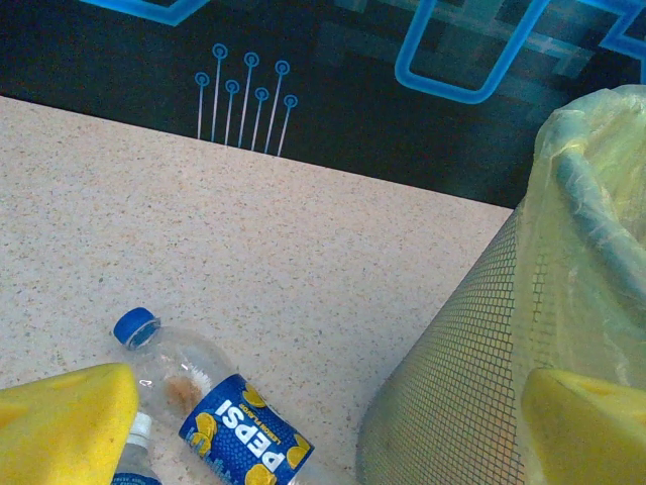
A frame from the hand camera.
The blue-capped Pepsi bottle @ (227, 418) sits twenty-six centimetres from the camera.
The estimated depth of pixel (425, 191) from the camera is fifty-nine centimetres.
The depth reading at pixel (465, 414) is eighteen centimetres.
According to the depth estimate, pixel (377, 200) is fifty-five centimetres from the camera.
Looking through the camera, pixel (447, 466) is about nineteen centimetres away.
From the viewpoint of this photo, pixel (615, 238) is eleven centimetres away.
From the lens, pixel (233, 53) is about forty-five centimetres away.
